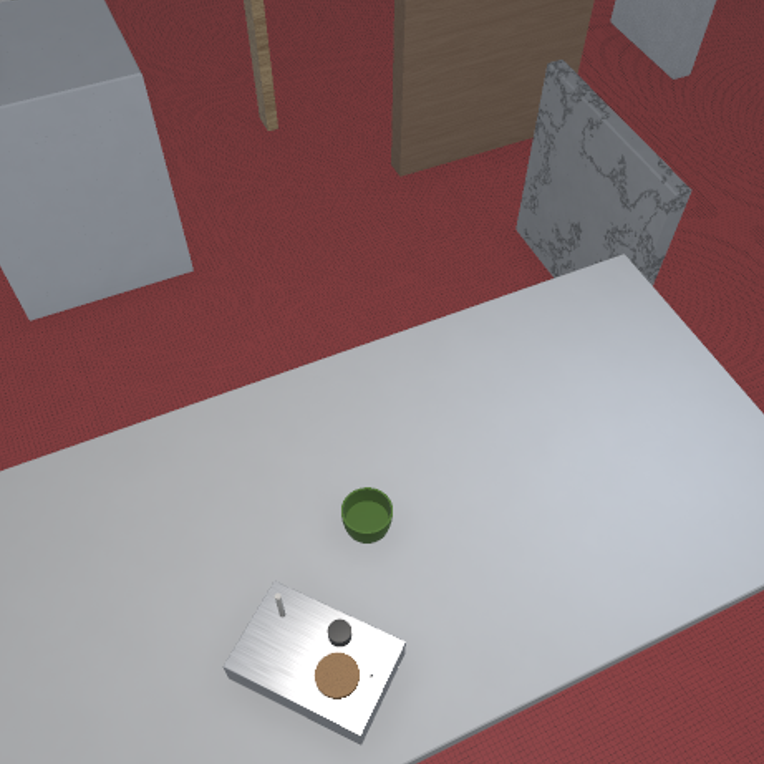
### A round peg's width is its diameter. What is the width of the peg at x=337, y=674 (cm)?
5 centimetres

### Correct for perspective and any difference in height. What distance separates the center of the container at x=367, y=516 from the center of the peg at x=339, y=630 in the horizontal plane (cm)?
16 centimetres

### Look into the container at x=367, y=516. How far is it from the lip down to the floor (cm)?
3 centimetres

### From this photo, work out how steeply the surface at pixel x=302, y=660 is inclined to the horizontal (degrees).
0°

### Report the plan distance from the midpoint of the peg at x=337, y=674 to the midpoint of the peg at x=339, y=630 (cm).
5 centimetres

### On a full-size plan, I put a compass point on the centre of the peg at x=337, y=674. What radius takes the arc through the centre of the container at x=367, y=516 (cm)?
21 centimetres

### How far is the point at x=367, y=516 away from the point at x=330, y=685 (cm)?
23 centimetres

